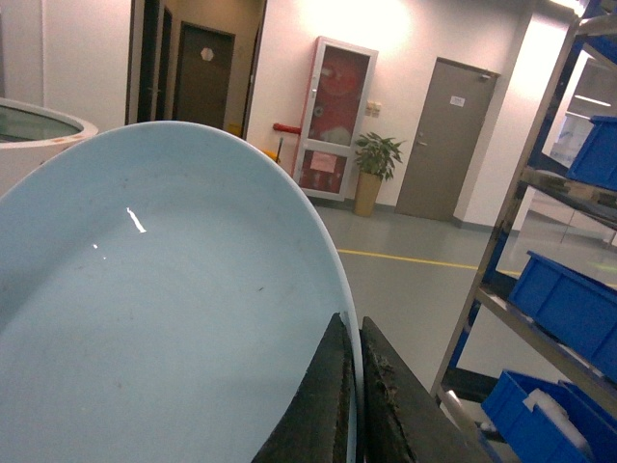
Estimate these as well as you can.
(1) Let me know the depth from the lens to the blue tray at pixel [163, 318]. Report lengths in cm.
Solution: It's 13.1 centimetres away.
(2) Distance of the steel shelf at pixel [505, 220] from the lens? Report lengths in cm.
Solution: It's roughly 125.0 centimetres from the lens.
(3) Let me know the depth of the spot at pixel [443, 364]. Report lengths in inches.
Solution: Roughly 57.5 inches.
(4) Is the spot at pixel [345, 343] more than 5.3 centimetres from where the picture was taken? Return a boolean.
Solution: True
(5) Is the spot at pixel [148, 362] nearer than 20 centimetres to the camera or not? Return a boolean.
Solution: True
